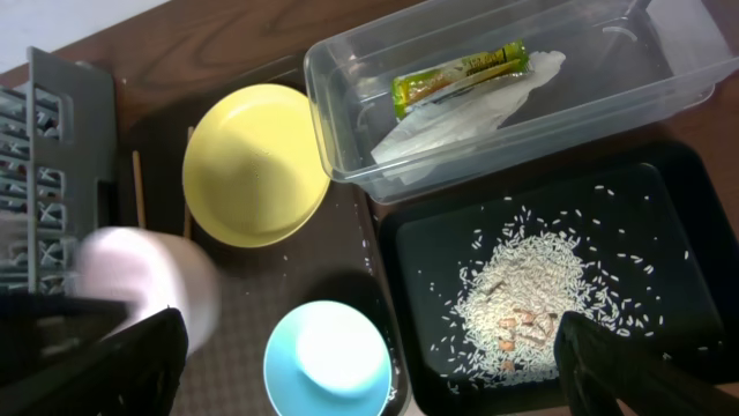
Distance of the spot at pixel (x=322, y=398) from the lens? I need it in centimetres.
36.3 centimetres
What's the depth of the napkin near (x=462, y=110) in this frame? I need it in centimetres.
35.8 centimetres
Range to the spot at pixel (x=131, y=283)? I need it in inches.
12.3 inches
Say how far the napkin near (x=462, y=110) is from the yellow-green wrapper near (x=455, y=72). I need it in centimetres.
4.1 centimetres
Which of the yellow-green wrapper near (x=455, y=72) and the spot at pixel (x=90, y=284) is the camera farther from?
the yellow-green wrapper near (x=455, y=72)
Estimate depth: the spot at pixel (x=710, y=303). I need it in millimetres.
307 millimetres
